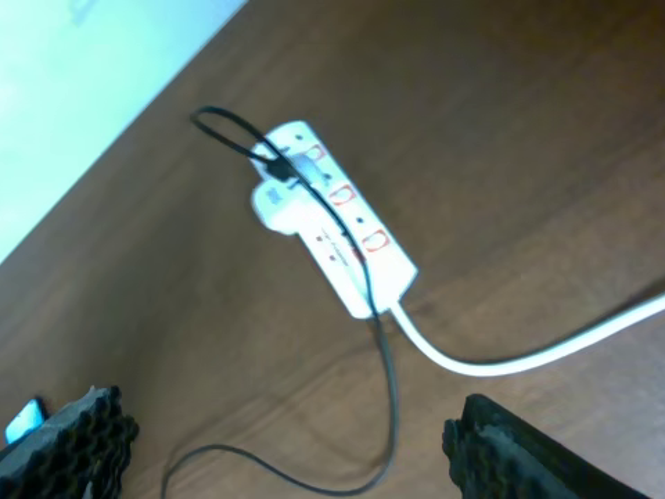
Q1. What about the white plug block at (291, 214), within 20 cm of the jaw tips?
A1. Nope

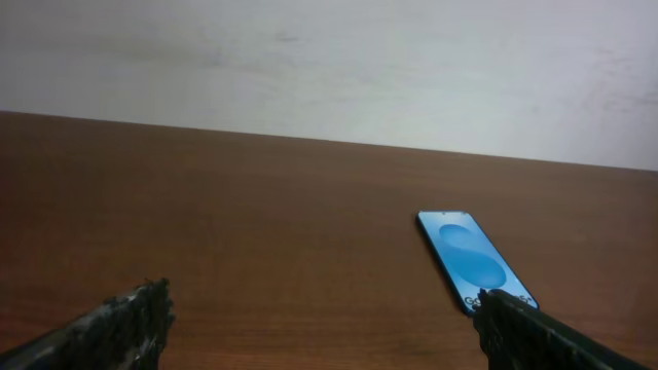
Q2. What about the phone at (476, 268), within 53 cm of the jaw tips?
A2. Yep

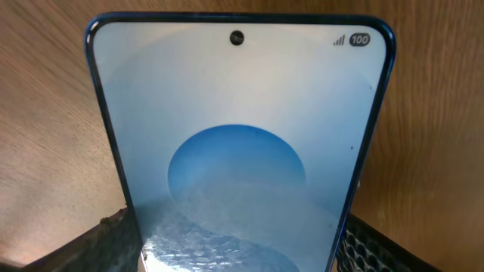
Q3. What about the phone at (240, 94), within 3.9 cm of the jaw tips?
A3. Nope

